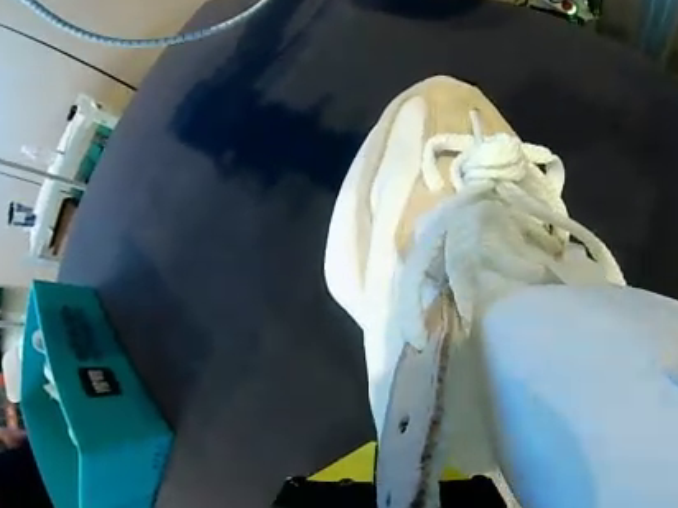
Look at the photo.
1. From the camera, how far is the surface at (102, 281) in cm? Answer in JSON.
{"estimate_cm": 53}
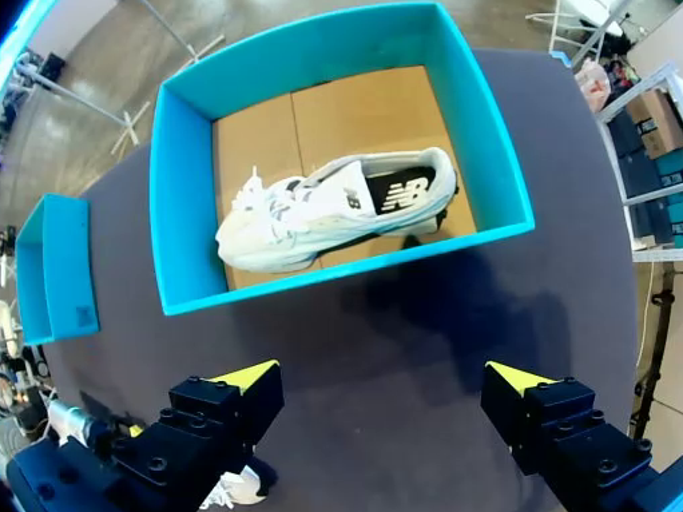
2. From the camera, how far is the surface at (481, 227) in cm? Answer in JSON.
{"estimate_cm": 32}
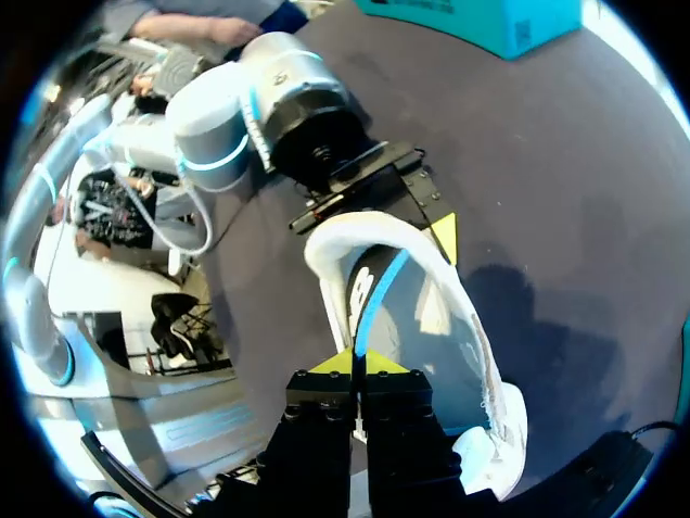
3. From the camera, how far is the surface at (493, 136) in cm? Answer in JSON.
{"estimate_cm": 17}
